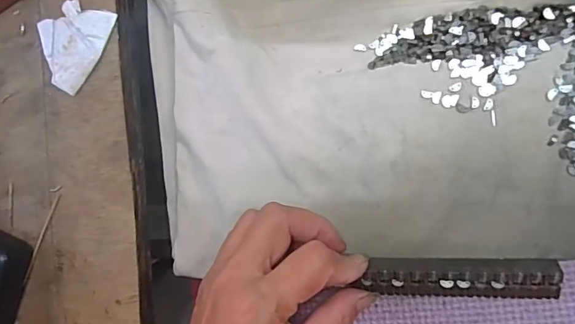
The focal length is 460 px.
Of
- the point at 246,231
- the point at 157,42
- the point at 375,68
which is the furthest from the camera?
the point at 157,42

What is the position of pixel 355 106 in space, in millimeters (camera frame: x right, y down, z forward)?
(38, -32, 263)

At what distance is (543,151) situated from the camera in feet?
0.813

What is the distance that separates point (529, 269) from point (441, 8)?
0.143 metres

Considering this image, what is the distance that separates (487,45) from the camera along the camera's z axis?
0.251 metres

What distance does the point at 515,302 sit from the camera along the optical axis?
0.852ft

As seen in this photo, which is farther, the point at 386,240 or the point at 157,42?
the point at 157,42

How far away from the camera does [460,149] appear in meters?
0.256

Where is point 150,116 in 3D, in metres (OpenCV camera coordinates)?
(-0.088, -0.029, 0.285)

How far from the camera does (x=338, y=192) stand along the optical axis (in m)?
0.267

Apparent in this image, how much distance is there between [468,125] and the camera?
25.5 centimetres

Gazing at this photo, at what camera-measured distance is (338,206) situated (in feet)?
0.877

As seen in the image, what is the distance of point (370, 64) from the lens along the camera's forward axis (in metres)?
0.267

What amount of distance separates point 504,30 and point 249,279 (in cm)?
18.4

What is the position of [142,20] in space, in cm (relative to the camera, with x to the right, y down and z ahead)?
(-9.5, -9.2, 28.5)

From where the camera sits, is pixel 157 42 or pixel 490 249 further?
pixel 157 42

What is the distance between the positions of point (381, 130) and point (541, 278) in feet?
0.342

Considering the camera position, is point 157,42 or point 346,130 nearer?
point 346,130

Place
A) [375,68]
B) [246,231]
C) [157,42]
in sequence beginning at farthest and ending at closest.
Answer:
[157,42], [375,68], [246,231]

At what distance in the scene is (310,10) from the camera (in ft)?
0.906

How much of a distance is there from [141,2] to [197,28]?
0.056 metres

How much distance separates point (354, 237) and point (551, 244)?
99 mm

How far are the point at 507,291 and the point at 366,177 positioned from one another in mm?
88
